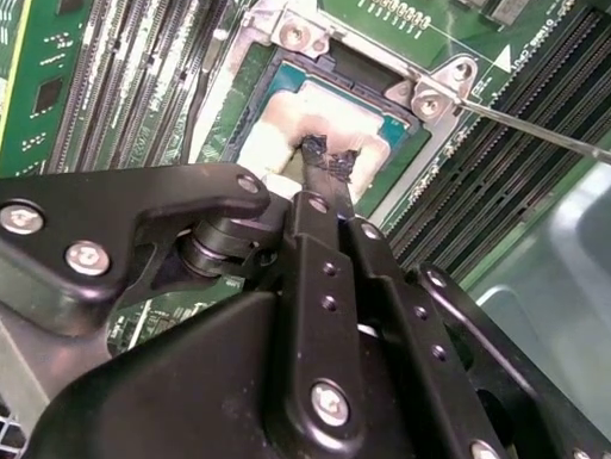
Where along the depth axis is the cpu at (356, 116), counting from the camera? roughly 5.7 in
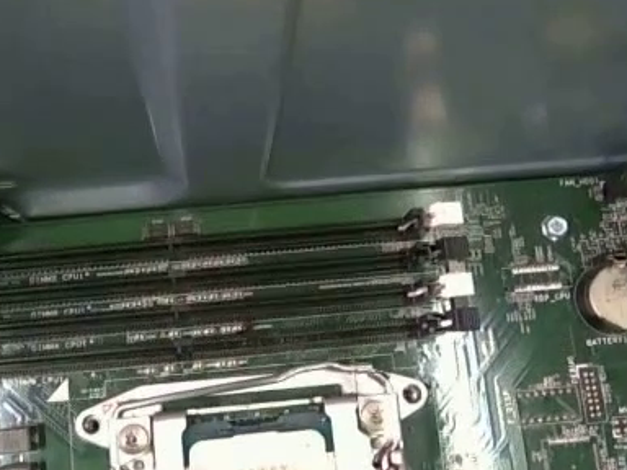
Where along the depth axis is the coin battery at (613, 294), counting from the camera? roughly 8.0 in
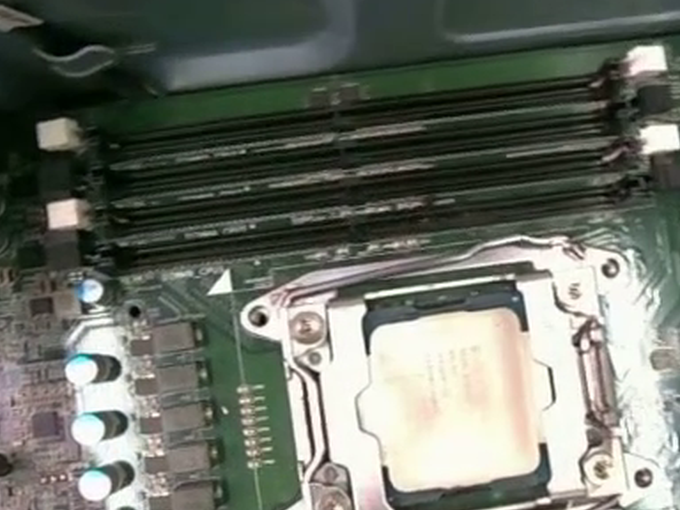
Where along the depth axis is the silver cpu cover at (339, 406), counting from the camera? roughly 6.9 in
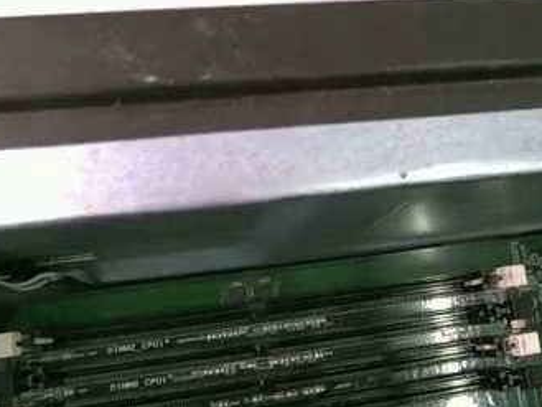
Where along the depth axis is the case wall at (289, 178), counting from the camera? roughly 2.3 in
